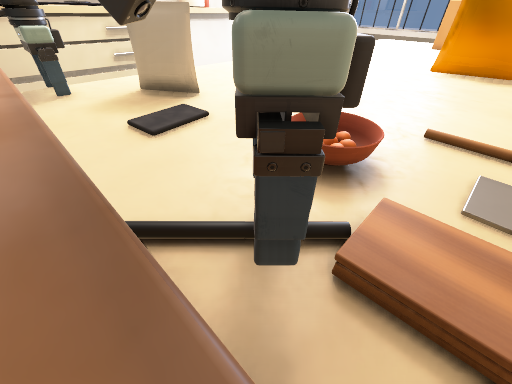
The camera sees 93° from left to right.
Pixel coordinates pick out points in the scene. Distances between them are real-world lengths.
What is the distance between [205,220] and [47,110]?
48.4 centimetres

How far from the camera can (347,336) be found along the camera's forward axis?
163mm

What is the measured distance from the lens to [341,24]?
0.299 ft

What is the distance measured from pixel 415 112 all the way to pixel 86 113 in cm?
67.9

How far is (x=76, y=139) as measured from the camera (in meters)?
0.391

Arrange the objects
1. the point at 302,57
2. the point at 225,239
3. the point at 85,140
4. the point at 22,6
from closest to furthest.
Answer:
the point at 302,57, the point at 225,239, the point at 85,140, the point at 22,6

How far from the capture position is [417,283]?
6.63 inches

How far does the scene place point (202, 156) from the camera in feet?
1.161

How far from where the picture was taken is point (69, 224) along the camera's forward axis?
3.3 centimetres

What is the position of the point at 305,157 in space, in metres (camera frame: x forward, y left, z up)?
(0.106, -0.022, 0.015)

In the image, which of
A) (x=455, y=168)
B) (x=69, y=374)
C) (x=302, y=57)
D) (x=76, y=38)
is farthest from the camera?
(x=76, y=38)

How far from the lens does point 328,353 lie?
15.5 centimetres

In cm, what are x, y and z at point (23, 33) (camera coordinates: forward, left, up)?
(49.2, 46.9, 32.0)

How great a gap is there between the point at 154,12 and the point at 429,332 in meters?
0.677

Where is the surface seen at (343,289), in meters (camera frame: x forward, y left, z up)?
(0.190, -0.068, -0.076)

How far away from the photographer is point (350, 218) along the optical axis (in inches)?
10.03

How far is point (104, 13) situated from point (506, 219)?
2.443 meters

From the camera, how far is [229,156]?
35.5 centimetres

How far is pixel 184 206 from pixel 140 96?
44.3cm

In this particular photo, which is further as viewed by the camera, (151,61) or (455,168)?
(151,61)

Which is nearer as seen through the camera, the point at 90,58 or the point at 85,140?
the point at 85,140

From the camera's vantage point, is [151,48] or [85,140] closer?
[85,140]

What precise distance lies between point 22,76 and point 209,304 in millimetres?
2241
